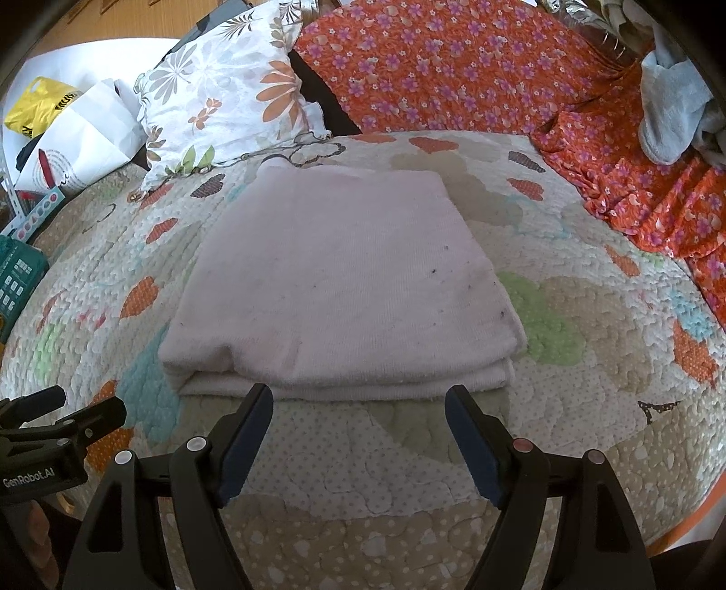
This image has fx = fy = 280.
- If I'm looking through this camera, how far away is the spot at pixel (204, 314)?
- It's 5.8 in away.
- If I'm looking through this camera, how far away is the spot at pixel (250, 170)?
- It's 16.0 in away.
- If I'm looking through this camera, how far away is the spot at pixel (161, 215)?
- It's 14.4 in away.
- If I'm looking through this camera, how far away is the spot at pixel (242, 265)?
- It's 6.7 in away.
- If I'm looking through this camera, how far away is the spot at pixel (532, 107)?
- It's 15.8 in away.
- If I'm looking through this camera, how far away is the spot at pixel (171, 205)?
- It's 15.0 in away.
